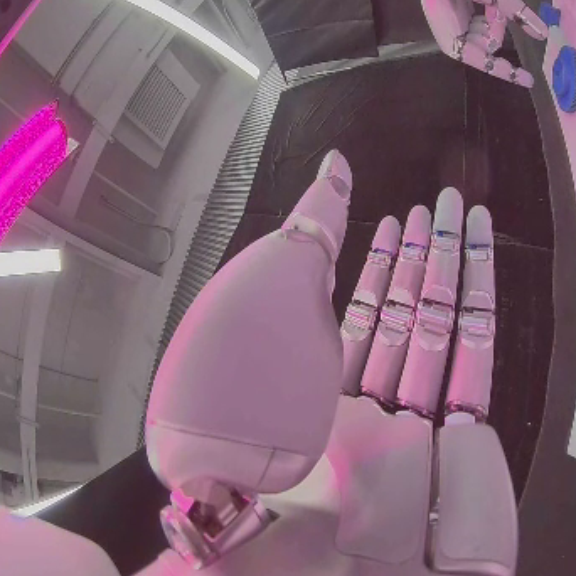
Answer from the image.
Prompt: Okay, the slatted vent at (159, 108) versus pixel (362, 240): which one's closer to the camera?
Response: pixel (362, 240)

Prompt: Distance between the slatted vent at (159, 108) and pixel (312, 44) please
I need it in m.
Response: 1.40 metres

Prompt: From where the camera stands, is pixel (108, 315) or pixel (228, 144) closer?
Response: pixel (108, 315)

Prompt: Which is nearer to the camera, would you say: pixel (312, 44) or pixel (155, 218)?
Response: pixel (312, 44)

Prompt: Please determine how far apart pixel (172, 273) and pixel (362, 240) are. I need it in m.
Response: 1.46 metres

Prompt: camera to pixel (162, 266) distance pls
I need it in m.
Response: 1.75 metres

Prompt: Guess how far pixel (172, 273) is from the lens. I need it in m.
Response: 1.66 metres

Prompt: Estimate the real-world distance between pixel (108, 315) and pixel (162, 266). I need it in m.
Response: 0.56 metres

